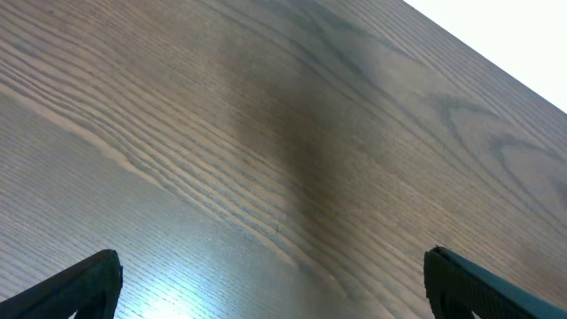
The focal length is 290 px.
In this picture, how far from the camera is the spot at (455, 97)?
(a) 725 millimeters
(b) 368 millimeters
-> b
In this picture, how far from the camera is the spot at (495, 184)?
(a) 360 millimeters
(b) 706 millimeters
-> a
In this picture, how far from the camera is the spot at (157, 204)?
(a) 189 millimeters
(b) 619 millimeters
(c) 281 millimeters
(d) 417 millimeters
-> c
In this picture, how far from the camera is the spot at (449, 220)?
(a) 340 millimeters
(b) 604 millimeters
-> a
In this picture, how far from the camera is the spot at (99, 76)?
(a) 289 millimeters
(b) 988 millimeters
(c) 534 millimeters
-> a
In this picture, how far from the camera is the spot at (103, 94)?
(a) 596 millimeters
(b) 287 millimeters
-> b
